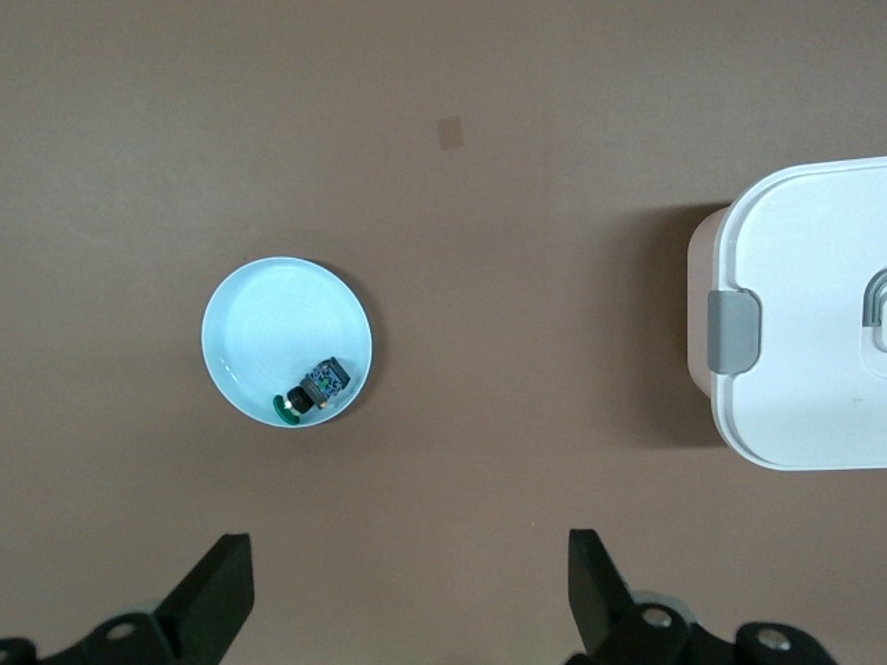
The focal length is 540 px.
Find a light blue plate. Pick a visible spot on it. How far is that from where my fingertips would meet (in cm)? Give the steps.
Where the fingertips would meet: pixel (414, 541), depth ≈ 16.4 cm
Light blue plate: pixel (265, 327), depth ≈ 58.2 cm
Ahead = object depth - fingertip depth = 58.2 - 16.4 = 41.8 cm
Right of the fingertips ≈ -18.8 cm
Down from the fingertips ≈ -7.4 cm
Total distance = sqrt(ahead^2 + right^2 + down^2) = sqrt(41.8^2 + (-18.8)^2 + (-7.4)^2) = 46.4 cm
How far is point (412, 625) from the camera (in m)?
0.641
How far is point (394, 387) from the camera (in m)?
0.588
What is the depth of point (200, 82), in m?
0.543
